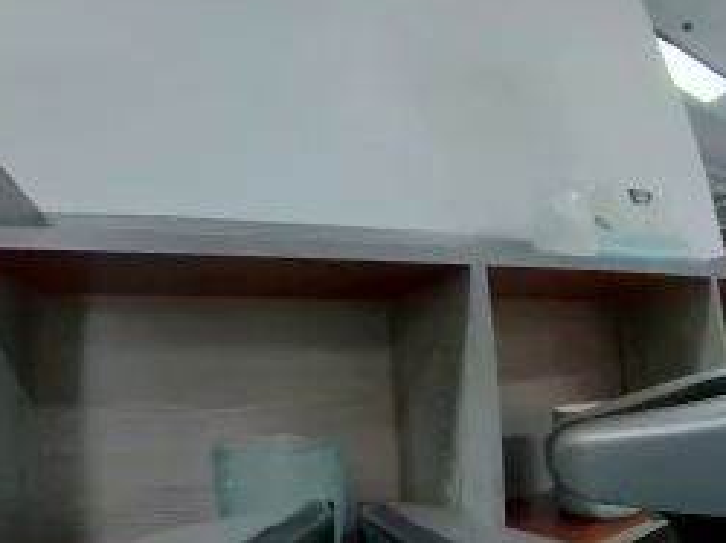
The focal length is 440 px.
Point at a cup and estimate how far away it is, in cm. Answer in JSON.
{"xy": [280, 480], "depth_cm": 20.7}
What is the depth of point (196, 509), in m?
0.313
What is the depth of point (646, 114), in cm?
61.9
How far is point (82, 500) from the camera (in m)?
0.284
